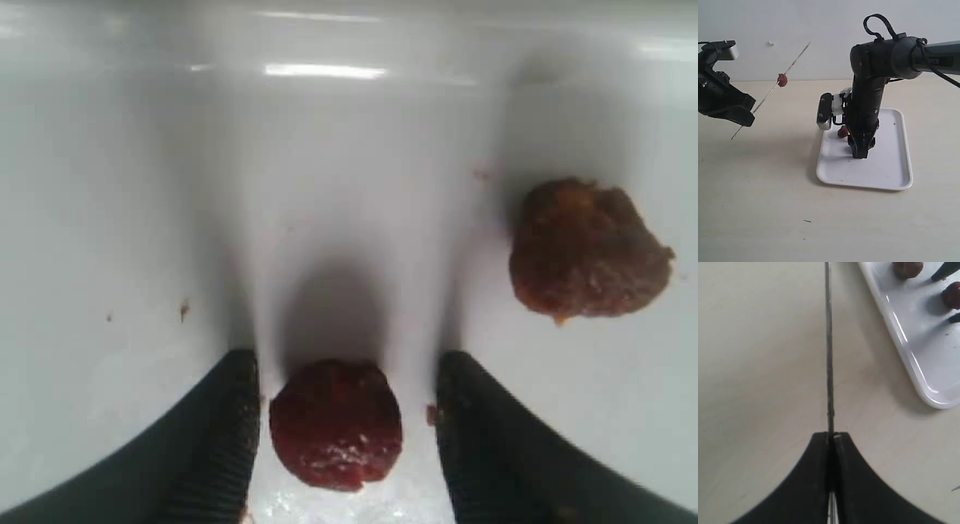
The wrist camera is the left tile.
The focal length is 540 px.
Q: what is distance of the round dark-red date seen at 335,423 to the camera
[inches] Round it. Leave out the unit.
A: 4
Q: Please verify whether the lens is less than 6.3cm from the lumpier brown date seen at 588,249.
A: Nope
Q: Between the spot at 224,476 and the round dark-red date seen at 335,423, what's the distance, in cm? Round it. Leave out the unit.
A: 2
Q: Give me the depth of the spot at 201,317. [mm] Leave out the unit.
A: 122
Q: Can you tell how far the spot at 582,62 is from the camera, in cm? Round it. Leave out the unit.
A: 11
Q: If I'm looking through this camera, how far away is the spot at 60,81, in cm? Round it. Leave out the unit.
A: 11
